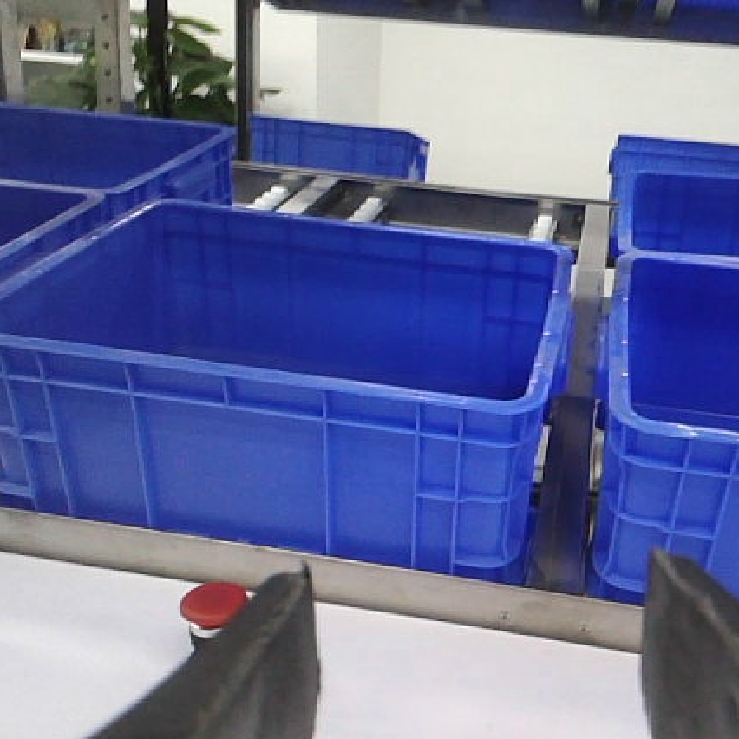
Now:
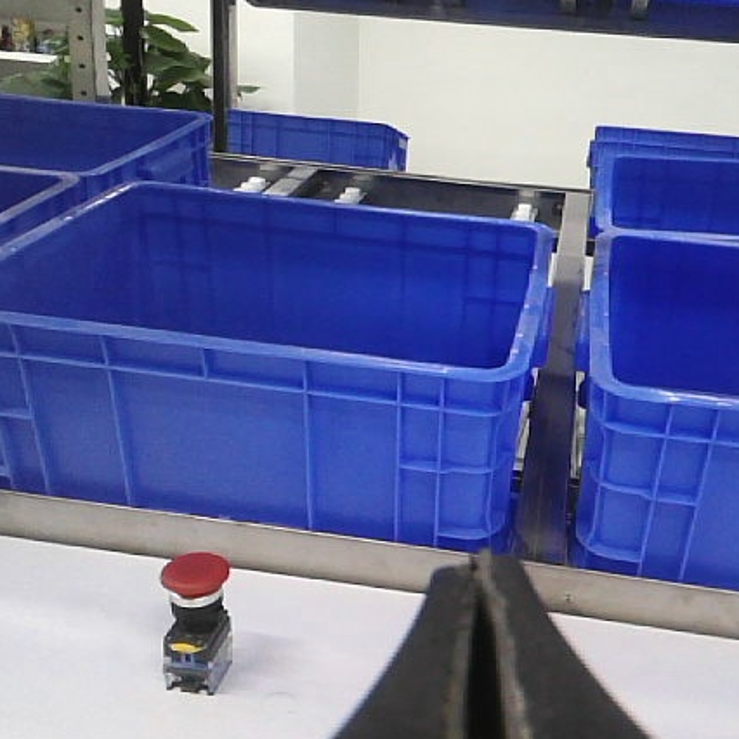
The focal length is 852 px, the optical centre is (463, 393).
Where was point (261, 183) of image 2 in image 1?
[282, 193]
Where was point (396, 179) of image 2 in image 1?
[416, 190]
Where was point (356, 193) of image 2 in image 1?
[377, 203]
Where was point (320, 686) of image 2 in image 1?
[335, 715]
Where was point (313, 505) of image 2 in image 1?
[330, 530]
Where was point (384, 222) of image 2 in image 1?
[405, 242]
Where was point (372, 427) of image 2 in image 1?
[390, 456]
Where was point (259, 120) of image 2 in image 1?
[281, 126]
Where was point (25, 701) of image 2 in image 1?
[46, 727]
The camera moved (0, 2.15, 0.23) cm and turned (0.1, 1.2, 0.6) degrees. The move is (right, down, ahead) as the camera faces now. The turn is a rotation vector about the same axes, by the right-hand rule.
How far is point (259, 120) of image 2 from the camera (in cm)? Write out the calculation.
Match in image 1: (281, 126)
Lens distortion: small
Without the rotation = (281, 126) rotated by (-0.1, -1.2, -0.6) degrees = (260, 128)
Parallax in y = 128 - 120 = 8 px, too small to triangulate
Depth: about 219.4 cm
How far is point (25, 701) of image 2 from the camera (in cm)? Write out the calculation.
Match in image 1: (46, 727)
Lens distortion: small
Without the rotation = (46, 727) rotated by (-0.1, -1.2, -0.6) degrees = (27, 737)
Parallax in y = 737 - 701 = 36 px
Pixels from centre = 737 - 393 = 344 px
Depth = (focal length * move down - pixels from centre * move ahead) / parallax = (852 * 2.15 - 344 * 0.23) / 36 = (1831.8 - 79.12) / 36 = 1752.68 / 36 = 48.7 cm
